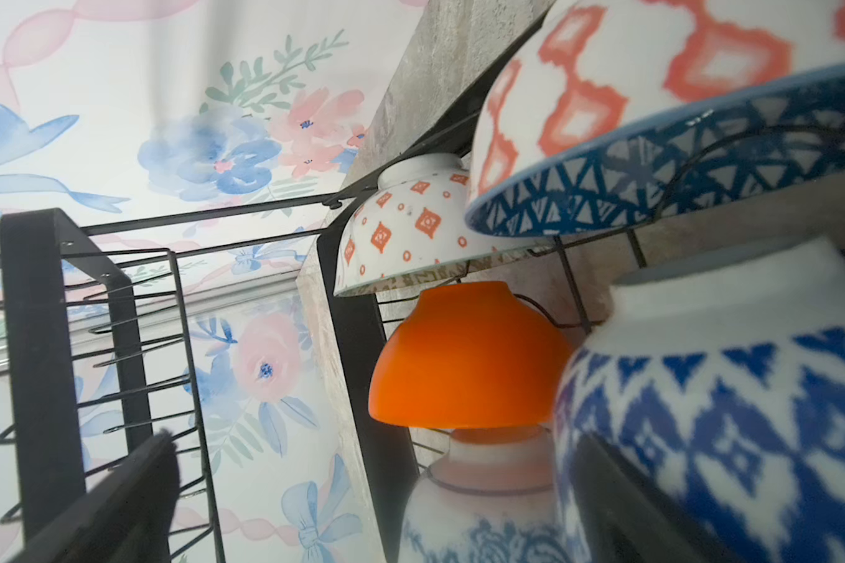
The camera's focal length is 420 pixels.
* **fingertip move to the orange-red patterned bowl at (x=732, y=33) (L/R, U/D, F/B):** 64 millimeters to the right, 82 millimeters up, 17 millimeters forward
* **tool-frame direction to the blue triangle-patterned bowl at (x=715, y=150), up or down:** up
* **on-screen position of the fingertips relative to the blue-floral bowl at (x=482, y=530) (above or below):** above
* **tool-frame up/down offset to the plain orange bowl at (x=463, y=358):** 45 millimeters down
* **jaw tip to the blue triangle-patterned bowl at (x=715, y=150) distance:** 153 millimeters
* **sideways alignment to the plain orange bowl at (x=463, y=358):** 40 millimeters to the right
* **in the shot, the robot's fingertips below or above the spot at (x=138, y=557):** above
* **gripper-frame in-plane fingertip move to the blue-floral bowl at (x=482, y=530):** 46 millimeters to the right, 96 millimeters down
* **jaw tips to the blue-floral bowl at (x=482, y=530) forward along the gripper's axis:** 37 millimeters
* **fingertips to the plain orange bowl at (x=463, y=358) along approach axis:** 75 millimeters
